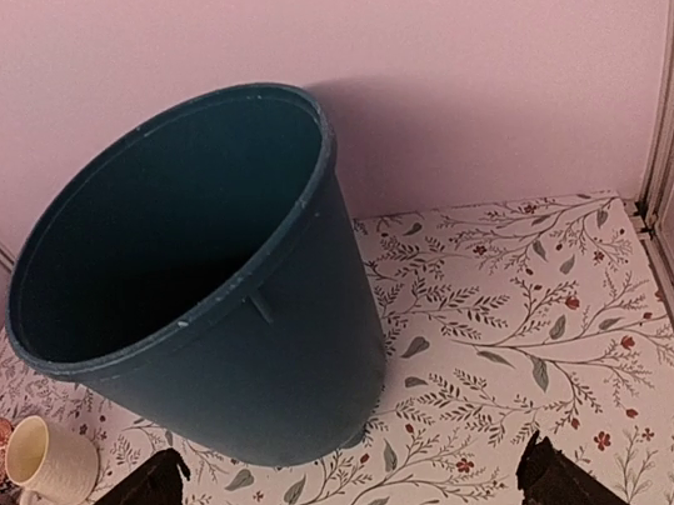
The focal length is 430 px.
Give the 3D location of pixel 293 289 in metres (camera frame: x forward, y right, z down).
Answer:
(0.200, -0.021, 0.017)

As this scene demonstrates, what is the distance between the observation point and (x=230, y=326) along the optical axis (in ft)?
0.580

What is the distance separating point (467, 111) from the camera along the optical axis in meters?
0.430

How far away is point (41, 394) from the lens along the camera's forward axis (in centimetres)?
53.6

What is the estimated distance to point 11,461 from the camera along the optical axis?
368mm

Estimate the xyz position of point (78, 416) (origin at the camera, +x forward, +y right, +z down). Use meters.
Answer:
(0.487, -0.360, 0.226)

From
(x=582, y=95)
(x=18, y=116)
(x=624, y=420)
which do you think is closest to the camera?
(x=624, y=420)

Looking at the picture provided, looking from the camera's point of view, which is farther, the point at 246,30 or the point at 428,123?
the point at 428,123

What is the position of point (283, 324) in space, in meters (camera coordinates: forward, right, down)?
(0.204, -0.026, 0.035)

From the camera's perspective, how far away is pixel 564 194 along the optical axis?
49.4cm

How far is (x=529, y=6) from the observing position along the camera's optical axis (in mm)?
329

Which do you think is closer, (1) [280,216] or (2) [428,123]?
(1) [280,216]

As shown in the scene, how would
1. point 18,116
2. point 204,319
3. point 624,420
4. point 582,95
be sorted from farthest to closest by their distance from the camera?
point 18,116 > point 582,95 > point 624,420 > point 204,319

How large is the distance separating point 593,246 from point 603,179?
0.331 ft

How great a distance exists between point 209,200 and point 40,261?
16.1 cm

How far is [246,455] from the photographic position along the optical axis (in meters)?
0.299

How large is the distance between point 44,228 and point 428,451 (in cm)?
37.4

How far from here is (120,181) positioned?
0.330m

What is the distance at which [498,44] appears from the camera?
0.365 meters

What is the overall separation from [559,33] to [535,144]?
5.50 inches

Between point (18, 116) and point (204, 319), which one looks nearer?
point (204, 319)

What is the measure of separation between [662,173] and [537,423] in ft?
1.130

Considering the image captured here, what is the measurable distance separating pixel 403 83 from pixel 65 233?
34.9 centimetres
